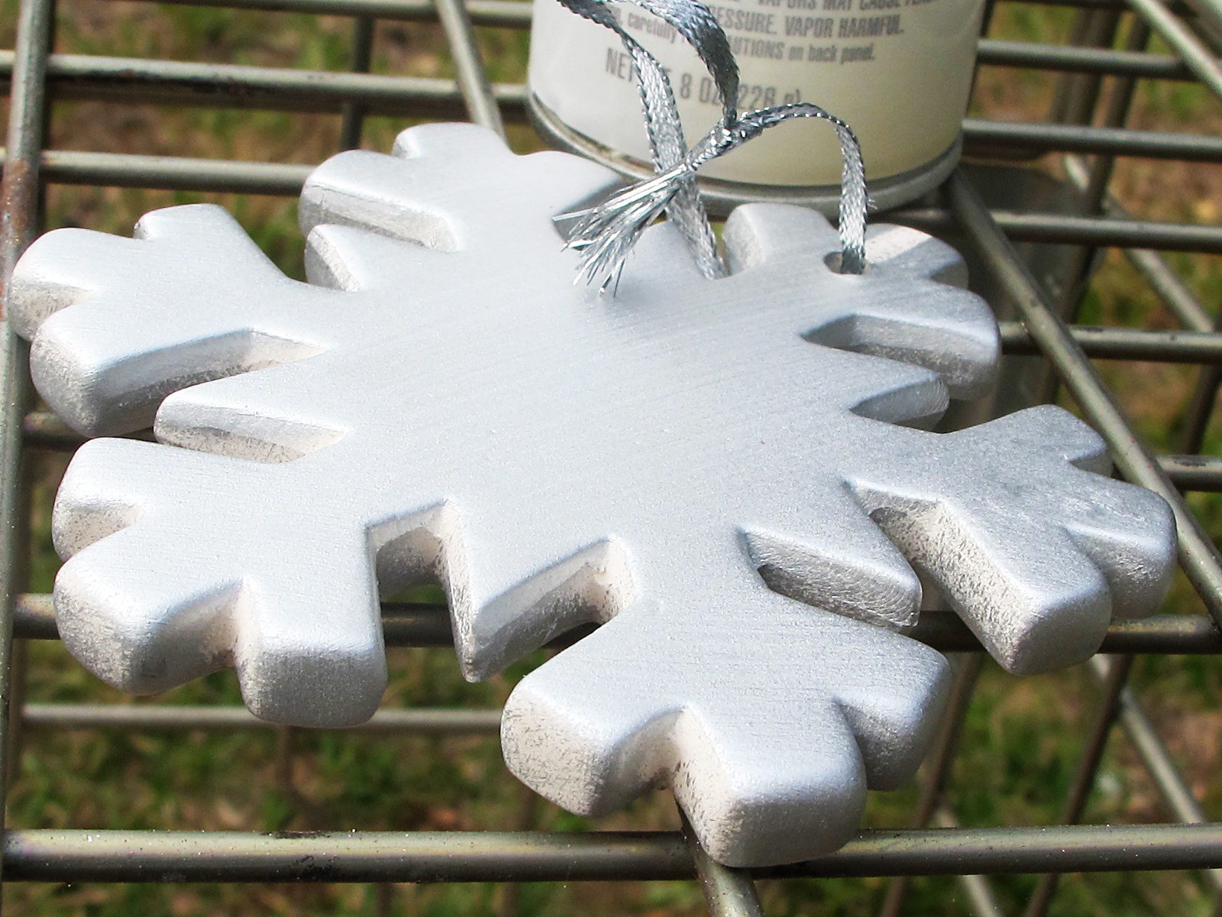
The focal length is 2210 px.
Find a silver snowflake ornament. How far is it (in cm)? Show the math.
Pixel: (566, 484)
Edge pixels: (36, 382), (1156, 587)
Size in pixels = sqrt((1156 - 36)**2 + (587 - 382)**2) = 1139 px
Physical size ~ 12.5 cm
Distance = focal length * physical size / size in pixels = 2210 * 12.5 / 1139 = 24.3 cm
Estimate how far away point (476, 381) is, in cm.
24.9
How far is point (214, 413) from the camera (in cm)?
24.4
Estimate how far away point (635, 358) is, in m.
0.258
